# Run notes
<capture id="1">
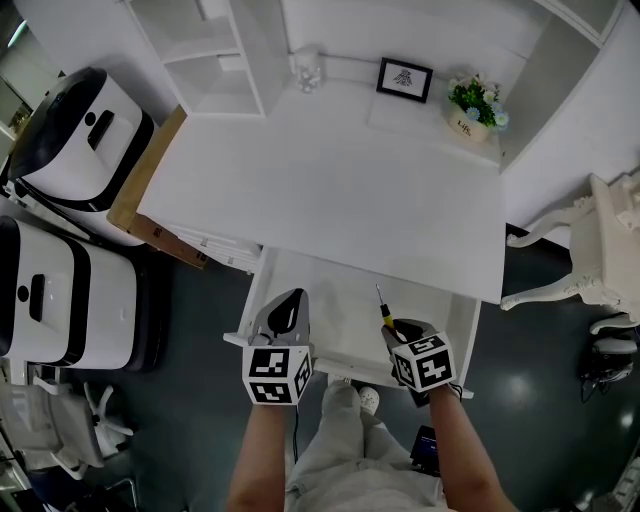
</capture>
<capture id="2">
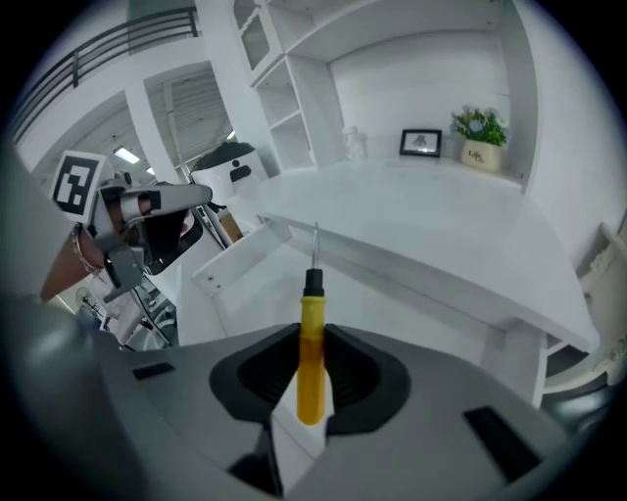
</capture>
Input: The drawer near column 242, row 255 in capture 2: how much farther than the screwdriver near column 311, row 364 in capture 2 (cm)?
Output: 25.7 cm
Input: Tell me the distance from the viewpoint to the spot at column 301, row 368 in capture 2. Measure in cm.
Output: 9.4 cm
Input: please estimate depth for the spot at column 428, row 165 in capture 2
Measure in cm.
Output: 32.7 cm
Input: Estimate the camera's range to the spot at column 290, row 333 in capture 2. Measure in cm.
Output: 9.2 cm
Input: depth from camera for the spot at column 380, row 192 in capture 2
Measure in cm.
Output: 24.7 cm
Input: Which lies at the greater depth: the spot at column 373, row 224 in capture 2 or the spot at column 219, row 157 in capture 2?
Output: the spot at column 219, row 157 in capture 2
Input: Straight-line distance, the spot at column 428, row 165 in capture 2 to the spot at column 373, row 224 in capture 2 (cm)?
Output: 36.3 cm
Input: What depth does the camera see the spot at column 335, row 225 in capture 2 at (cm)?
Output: 19.2 cm
